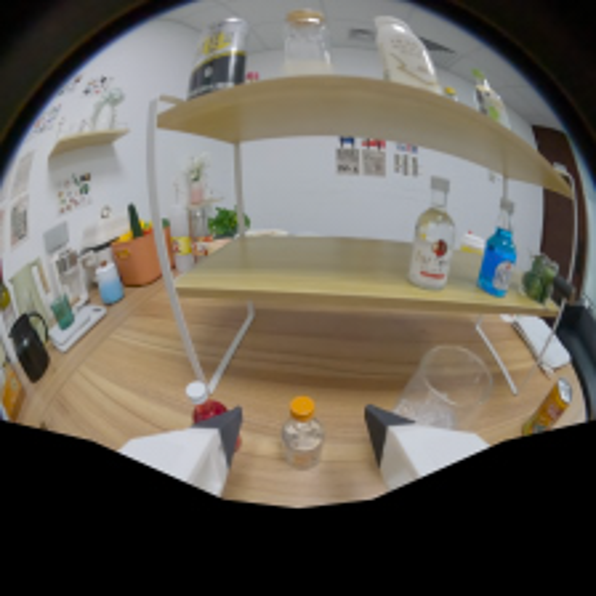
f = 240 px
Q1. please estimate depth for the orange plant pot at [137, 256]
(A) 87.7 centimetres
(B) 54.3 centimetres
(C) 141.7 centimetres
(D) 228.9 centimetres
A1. (B)

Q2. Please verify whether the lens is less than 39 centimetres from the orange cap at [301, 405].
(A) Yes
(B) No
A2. (A)

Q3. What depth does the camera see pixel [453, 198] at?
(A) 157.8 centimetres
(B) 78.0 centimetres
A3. (A)

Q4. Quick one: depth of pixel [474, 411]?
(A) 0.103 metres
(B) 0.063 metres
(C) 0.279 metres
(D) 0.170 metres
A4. (A)

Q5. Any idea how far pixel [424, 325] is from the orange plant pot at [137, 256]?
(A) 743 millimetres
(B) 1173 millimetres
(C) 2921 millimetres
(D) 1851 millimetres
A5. (A)

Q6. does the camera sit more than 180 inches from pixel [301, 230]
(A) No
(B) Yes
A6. (A)

